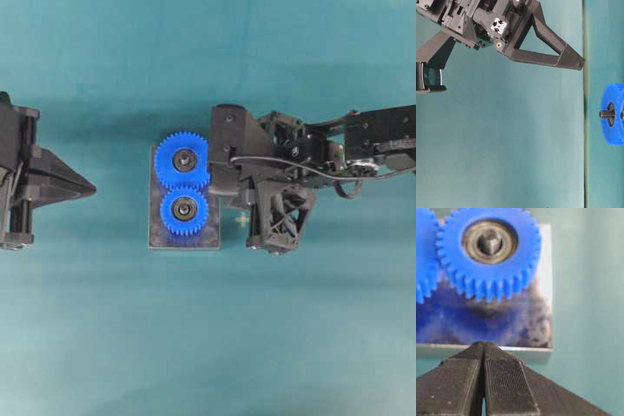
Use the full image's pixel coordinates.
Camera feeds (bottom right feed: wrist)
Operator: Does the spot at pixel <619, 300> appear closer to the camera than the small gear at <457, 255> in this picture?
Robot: Nope.
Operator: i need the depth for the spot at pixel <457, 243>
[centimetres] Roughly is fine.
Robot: About 27cm.
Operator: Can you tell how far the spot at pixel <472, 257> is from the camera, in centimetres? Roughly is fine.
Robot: About 28cm.
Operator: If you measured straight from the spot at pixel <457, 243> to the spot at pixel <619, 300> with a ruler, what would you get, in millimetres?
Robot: About 135mm.
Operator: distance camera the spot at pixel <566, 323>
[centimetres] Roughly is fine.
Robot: About 33cm.
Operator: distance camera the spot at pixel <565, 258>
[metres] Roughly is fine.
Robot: About 0.36m.
